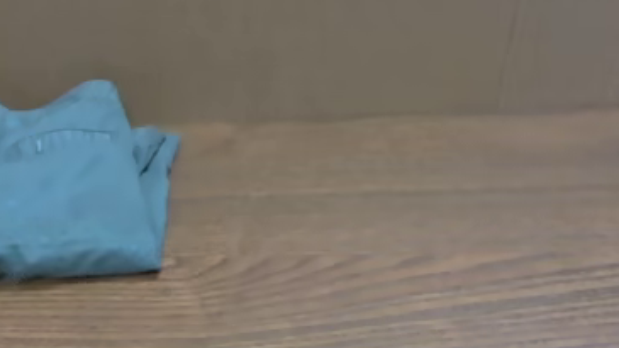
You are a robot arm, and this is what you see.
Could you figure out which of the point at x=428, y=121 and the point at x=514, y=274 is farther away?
point at x=428, y=121

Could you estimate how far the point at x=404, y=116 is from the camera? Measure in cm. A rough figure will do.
62

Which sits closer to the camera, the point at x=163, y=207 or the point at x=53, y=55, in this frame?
point at x=163, y=207

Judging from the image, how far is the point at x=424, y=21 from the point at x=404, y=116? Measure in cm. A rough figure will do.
10

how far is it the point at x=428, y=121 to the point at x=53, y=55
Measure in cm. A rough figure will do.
40

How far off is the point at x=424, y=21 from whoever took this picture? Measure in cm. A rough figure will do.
57

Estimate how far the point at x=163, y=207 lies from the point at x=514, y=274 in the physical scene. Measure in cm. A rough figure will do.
26

